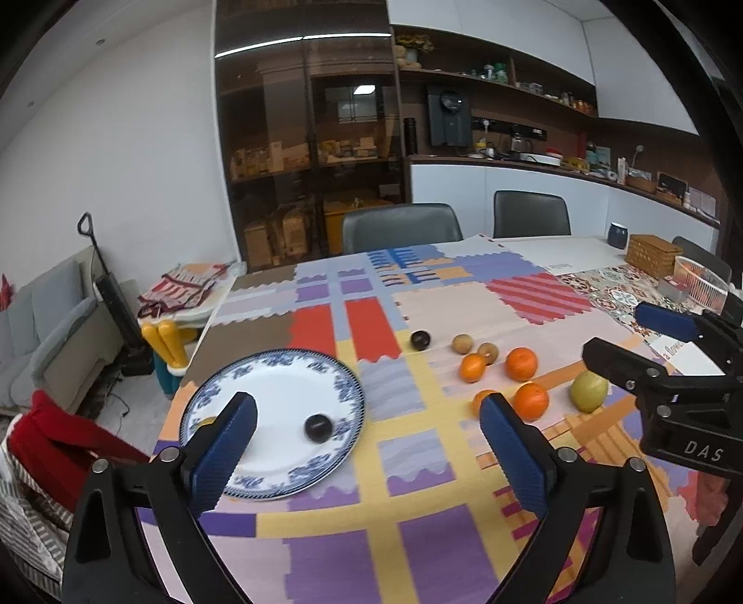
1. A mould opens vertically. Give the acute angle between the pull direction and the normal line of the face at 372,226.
about 62 deg
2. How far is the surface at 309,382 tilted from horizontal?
about 6 deg
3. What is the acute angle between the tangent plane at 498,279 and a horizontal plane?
about 0 deg
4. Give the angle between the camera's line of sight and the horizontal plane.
about 28 deg
